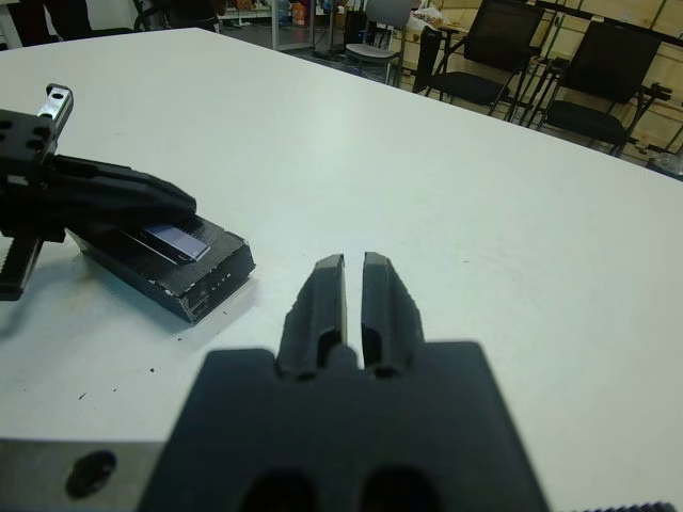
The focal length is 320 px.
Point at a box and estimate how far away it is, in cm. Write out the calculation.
Location: (188, 266)
Edge pixels: (136, 289), (179, 223)
Size in the image = sqrt((179 - 136)^2 + (289 - 223)^2) = 79 px
Physical size ≈ 4.8 cm
Depth = focal length * physical size / size in the image = 320 * 4.8 / 79 = 19.4 cm
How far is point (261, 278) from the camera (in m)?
0.223
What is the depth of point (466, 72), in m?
2.502
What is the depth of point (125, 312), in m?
0.189
